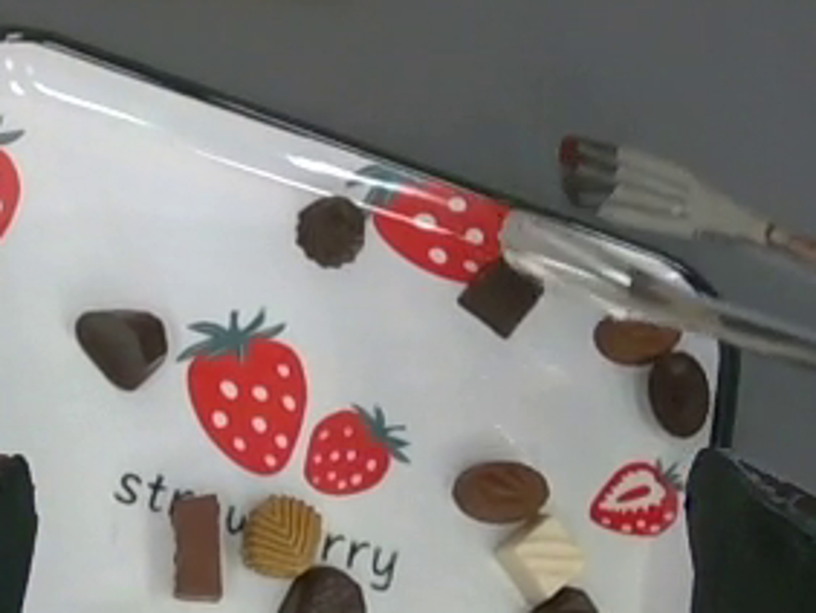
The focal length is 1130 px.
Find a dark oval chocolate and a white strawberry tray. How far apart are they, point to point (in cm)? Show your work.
Dark oval chocolate: at (678, 391), depth ≈ 46.2 cm
White strawberry tray: at (50, 186), depth ≈ 43.8 cm
Difference in the image plane ≈ 26.3 cm
Depth difference = 46.2 - 43.8 = 2.4 cm
Distance = √(difference in the image plane² + depth difference²) = √(26.3² + 2.4²) = 26.4 cm
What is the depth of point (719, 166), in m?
0.528
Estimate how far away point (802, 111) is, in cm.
55.4
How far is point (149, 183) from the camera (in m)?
0.449
